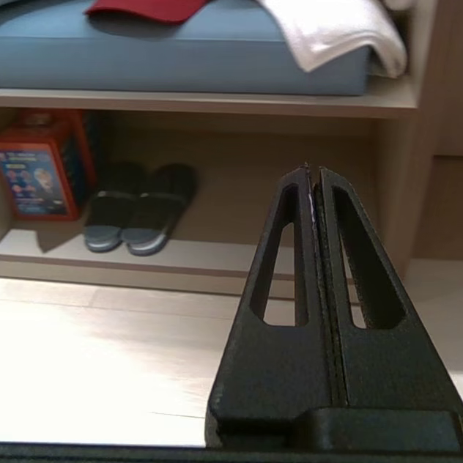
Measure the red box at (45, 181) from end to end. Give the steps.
Actual size ≈ 20.3 cm
Endpoints: (26, 125), (58, 219)
Size in pixels = √((58 - 26)² + (219 - 125)²) = 99 px
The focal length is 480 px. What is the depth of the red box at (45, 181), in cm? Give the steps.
Distance from the camera = focal length × actual size / size in pixels = 480 × 20.3 / 99 = 98.4 cm
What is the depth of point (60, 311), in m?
0.935
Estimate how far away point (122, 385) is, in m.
0.818
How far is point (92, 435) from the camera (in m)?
0.747
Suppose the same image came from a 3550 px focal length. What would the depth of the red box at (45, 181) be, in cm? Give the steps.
Distance from the camera = focal length × actual size / size in pixels = 3550 × 20.3 / 99 = 727.9 cm
